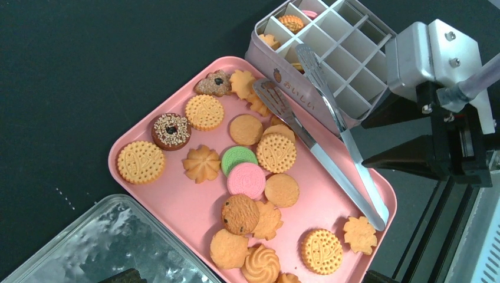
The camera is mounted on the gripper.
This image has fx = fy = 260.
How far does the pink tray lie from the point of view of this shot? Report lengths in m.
0.28 meters
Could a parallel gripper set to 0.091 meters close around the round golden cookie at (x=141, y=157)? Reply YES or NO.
YES
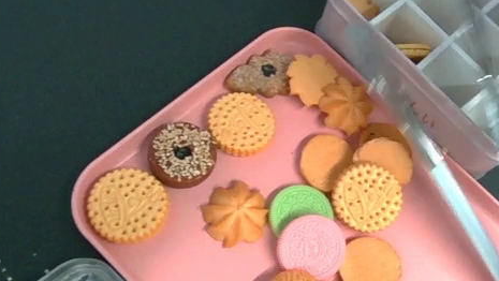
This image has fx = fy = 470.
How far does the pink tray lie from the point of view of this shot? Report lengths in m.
0.29 meters
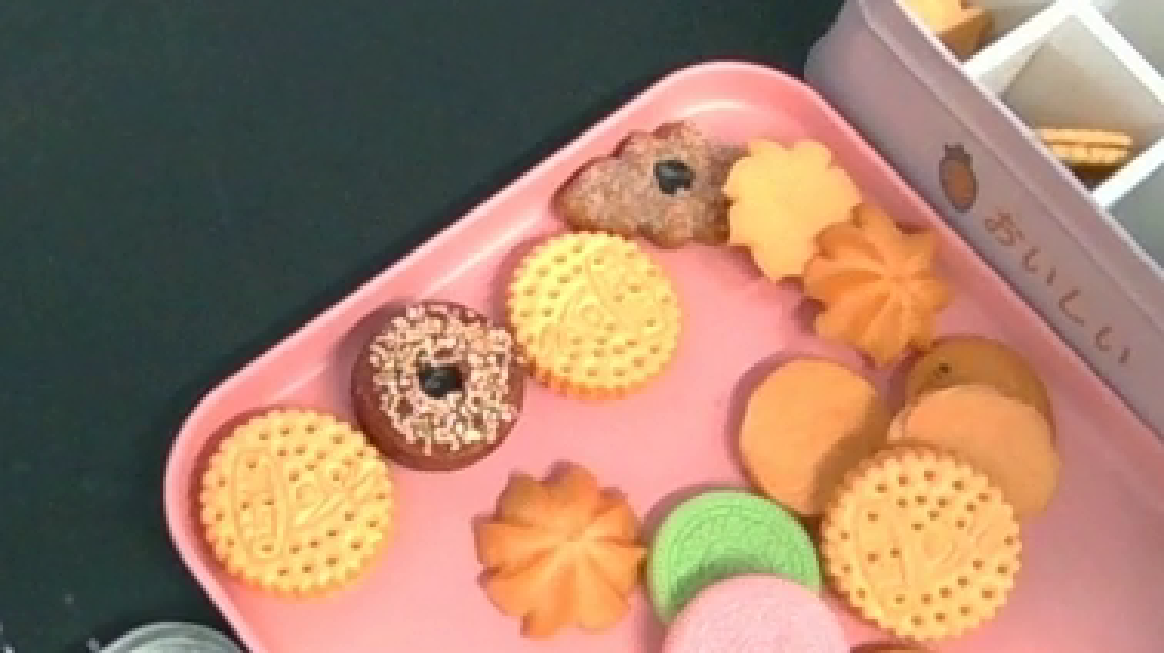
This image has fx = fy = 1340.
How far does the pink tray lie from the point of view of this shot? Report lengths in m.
0.34 meters
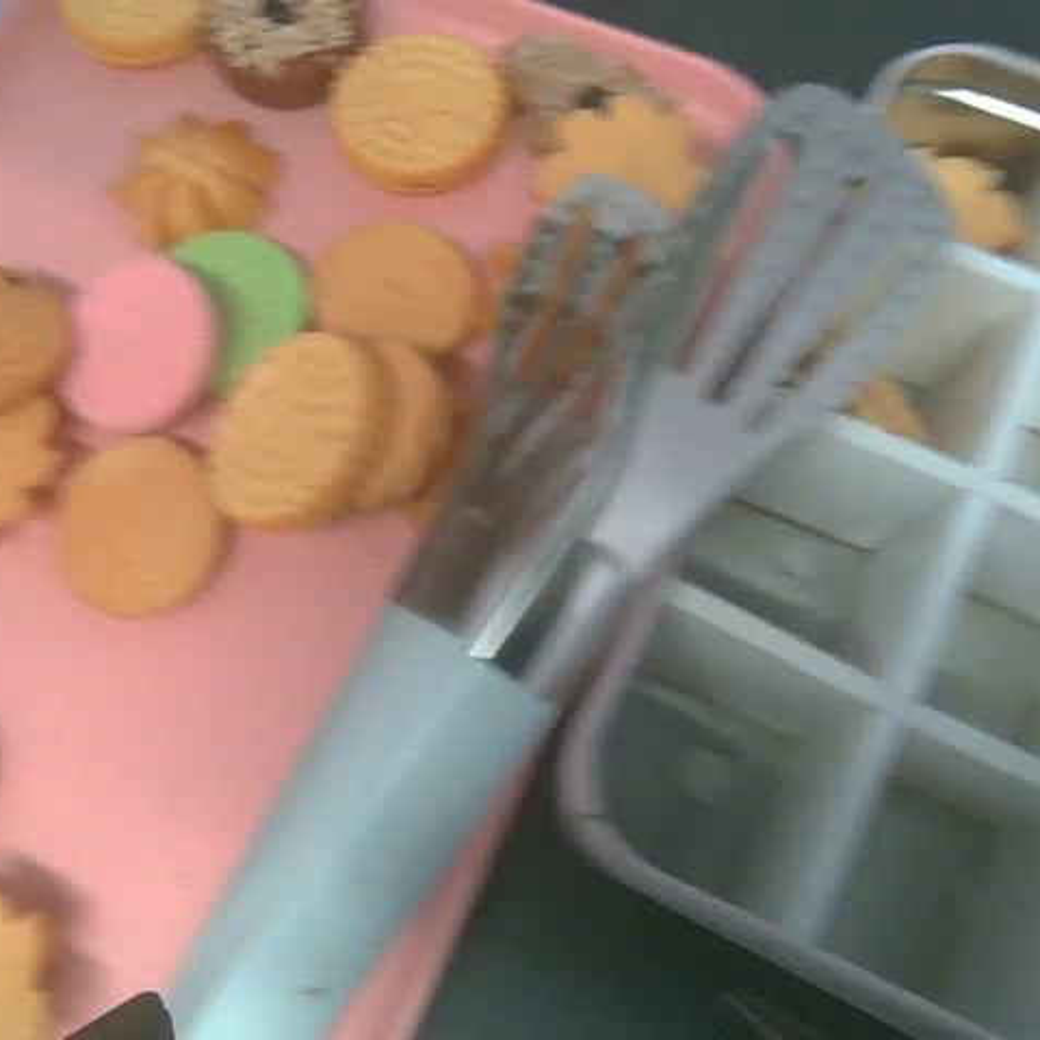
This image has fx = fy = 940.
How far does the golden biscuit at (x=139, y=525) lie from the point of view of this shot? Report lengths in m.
0.22 meters
